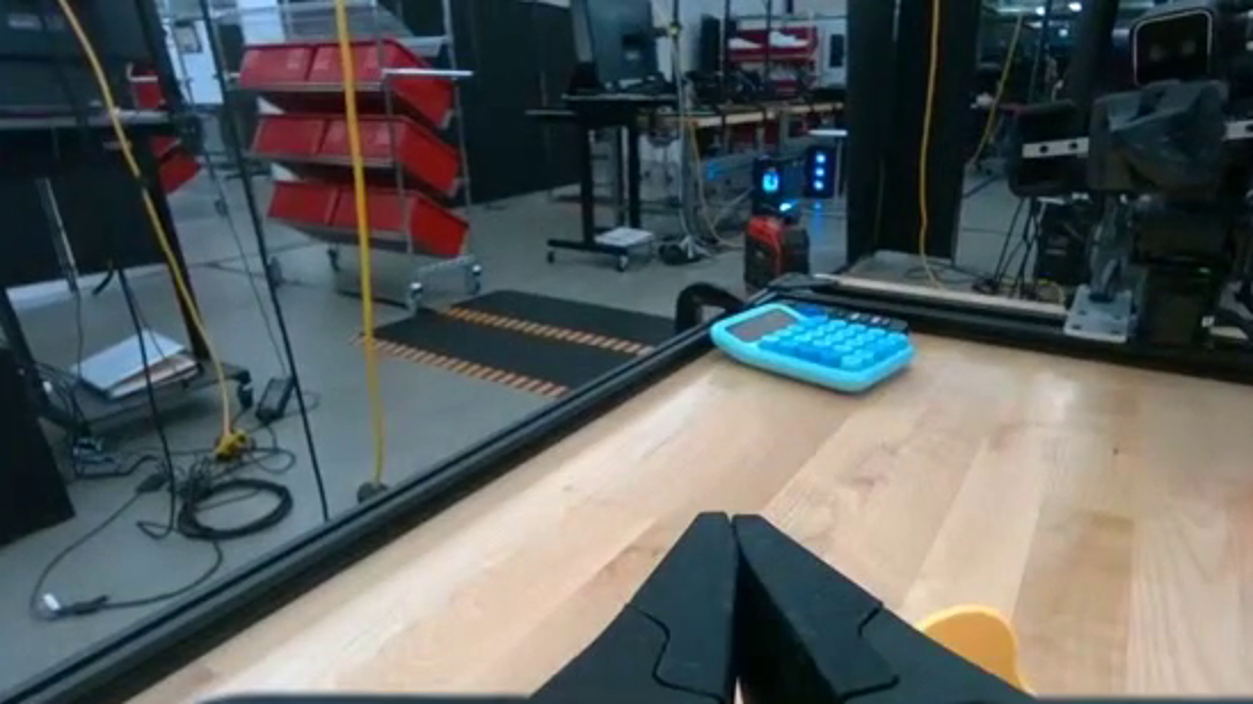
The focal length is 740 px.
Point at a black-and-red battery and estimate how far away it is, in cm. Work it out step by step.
Location: (778, 248)
Edges: (744, 254), (808, 254)
Apparent span = 808 - 744 = 64 px
Real span ≈ 32.8 cm
Distance from the camera = focal length * real span / apparent span = 740 * 32.8 / 64 = 379.2 cm
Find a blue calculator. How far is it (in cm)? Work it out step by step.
Location: (831, 348)
Edges: (712, 329), (908, 361)
Apparent span = sqrt((908 - 712)^2 + (361 - 329)^2) = 199 px
Real span ≈ 17.0 cm
Distance from the camera = focal length * real span / apparent span = 740 * 17.0 / 199 = 63.2 cm
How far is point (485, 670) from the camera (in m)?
0.32
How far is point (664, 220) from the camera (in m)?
5.23
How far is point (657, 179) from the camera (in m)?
5.24
